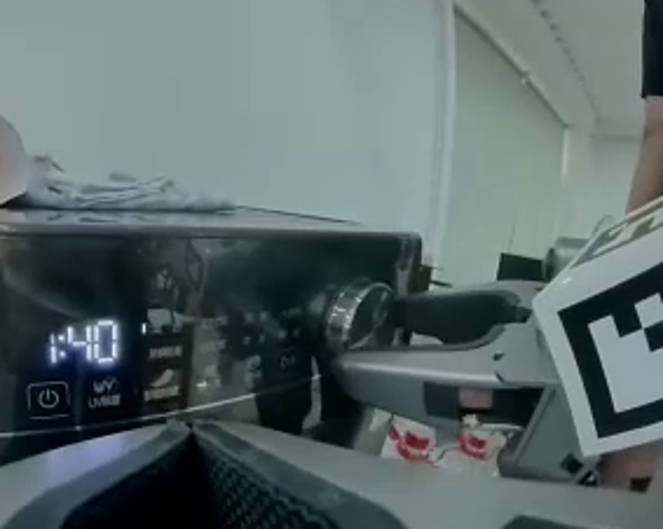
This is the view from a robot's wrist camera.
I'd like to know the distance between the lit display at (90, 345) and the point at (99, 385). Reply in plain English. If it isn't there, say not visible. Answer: Looks like 0.020 metres.
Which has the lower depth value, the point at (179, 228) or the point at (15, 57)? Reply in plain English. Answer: That would be the point at (179, 228).
